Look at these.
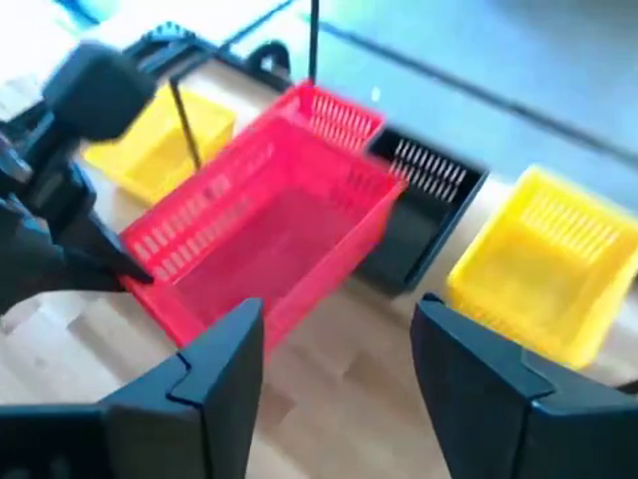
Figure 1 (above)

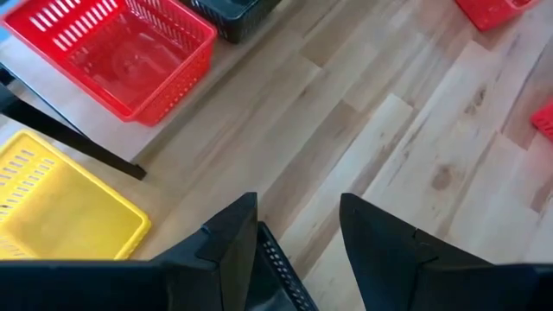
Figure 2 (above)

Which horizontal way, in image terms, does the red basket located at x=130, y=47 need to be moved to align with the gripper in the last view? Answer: right
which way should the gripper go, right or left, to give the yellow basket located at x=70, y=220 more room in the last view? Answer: right
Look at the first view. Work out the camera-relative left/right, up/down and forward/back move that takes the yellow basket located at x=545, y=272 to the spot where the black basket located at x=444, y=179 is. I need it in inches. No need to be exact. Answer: 3 inches left, 4 inches up, 1 inch forward
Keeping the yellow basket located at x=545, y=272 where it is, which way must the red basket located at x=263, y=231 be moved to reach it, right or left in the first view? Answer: right
